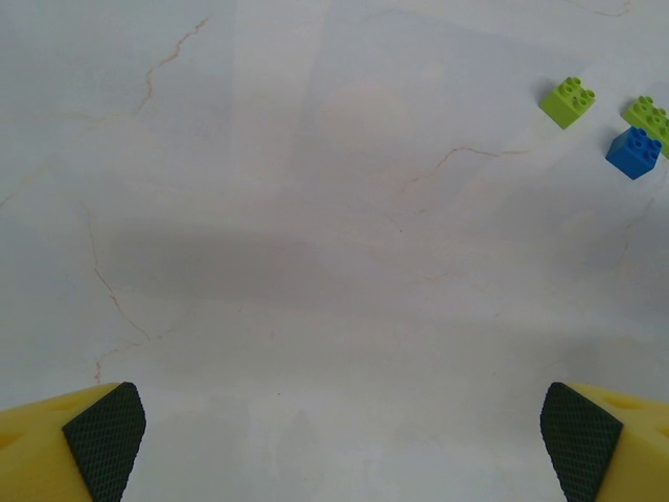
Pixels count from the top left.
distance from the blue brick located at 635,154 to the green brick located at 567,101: 71 millimeters.
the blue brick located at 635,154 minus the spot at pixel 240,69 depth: 50 millimeters.
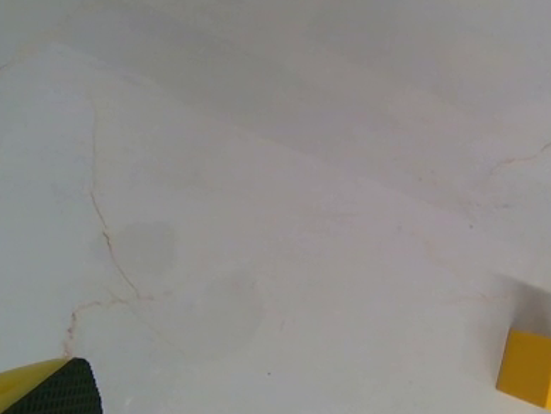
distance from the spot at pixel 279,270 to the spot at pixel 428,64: 130 millimeters.
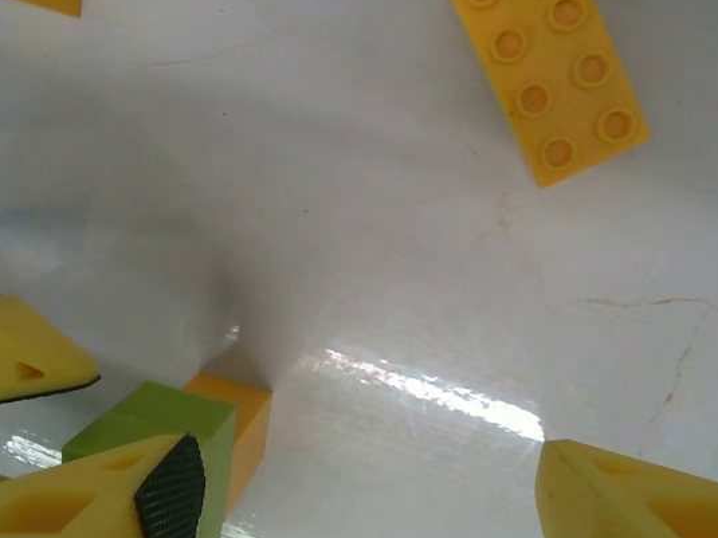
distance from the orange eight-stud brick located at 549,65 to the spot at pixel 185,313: 152 millimeters.
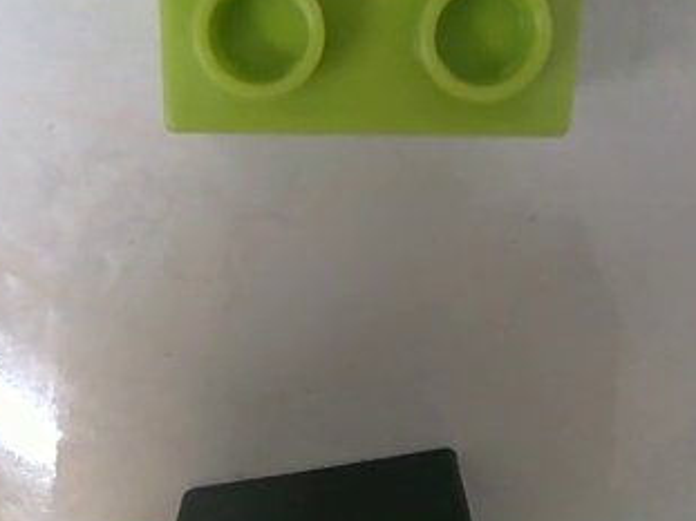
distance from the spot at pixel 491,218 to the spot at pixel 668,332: 23 millimeters.
